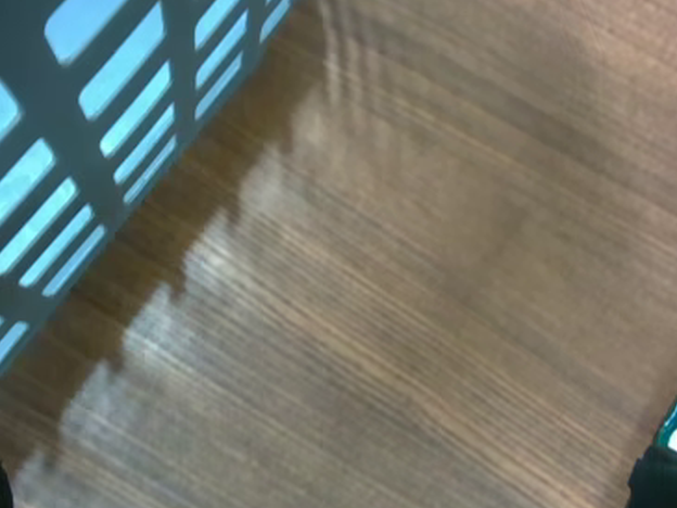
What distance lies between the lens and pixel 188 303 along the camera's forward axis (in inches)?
9.01

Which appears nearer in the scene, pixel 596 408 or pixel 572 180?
pixel 596 408

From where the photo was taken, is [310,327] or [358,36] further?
[358,36]

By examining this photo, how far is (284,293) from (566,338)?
115 millimetres

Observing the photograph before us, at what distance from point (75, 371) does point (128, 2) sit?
0.153 meters

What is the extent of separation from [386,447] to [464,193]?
108 mm

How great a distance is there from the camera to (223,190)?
0.242m

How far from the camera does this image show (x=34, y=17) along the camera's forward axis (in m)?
0.086

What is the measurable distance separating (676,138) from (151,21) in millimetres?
243

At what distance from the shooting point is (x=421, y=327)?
0.779 ft

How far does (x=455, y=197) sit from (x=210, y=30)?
0.432ft

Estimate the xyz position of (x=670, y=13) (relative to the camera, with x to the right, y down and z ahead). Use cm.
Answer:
(15.7, -11.4, 29.1)

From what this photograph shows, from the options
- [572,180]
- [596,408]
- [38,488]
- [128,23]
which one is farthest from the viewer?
[572,180]

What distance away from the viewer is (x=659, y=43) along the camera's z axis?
0.286 metres

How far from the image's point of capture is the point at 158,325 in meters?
0.226

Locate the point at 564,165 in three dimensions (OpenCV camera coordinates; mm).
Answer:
(97, -38, 263)

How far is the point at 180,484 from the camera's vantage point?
21.2 centimetres

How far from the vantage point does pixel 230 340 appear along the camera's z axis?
22.7cm

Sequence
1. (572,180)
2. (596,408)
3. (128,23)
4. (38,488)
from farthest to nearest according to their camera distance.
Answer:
(572,180), (596,408), (38,488), (128,23)

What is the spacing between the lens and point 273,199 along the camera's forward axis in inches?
9.60

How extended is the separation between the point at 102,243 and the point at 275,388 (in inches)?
3.20

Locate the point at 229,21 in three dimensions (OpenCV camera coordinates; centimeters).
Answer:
(-3.0, -6.4, 16.6)

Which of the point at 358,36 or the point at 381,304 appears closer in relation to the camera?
the point at 381,304
